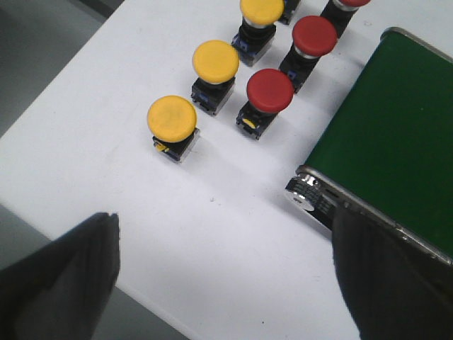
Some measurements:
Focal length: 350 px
sideways alignment to the red button at (270, 88)	right 3.8 cm
gripper aim correction toward the yellow button at (172, 115)	left 4.0 cm and up 0.6 cm
lens-to-yellow button at (172, 115) distance	27.1 cm
tool tip to the red button at (270, 88) along axis	18.6 cm
